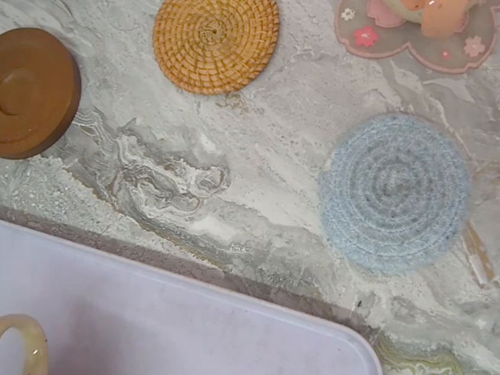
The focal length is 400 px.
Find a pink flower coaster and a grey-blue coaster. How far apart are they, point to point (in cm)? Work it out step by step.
Pink flower coaster: at (371, 28), depth: about 31.2 cm
Grey-blue coaster: at (395, 185), depth: about 28.5 cm
Gap in the image plane: about 11.8 cm
Depth gap = 31.2 - 28.5 = 2.7 cm
Distance = sqrt(gap in the image plane^2 + depth gap^2) = sqrt(11.8^2 + 2.7^2) = 12.1 cm
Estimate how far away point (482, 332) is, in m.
0.265
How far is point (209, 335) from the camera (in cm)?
28.8
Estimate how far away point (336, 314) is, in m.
0.281
